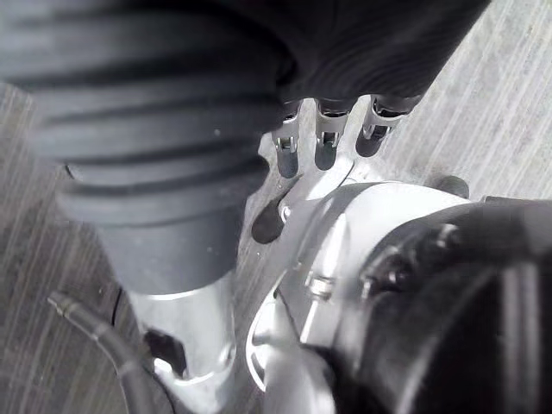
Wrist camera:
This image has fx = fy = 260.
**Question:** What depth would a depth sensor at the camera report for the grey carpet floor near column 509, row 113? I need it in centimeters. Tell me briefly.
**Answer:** Roughly 61.7 cm from the viewpoint.

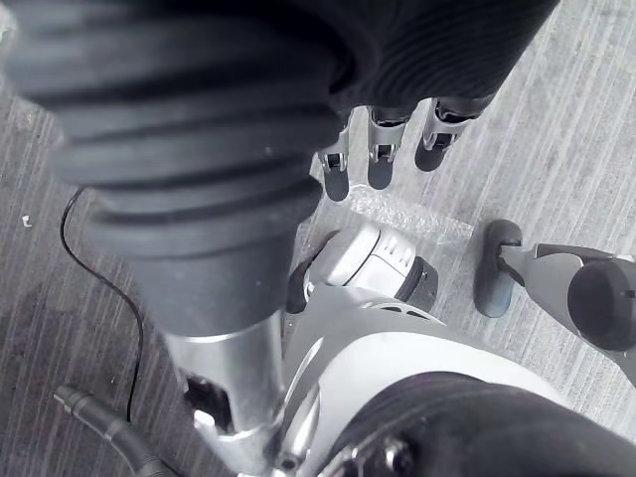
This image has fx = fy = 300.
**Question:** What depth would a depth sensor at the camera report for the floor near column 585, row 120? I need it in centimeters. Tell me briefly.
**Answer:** Roughly 61.9 cm from the viewpoint.

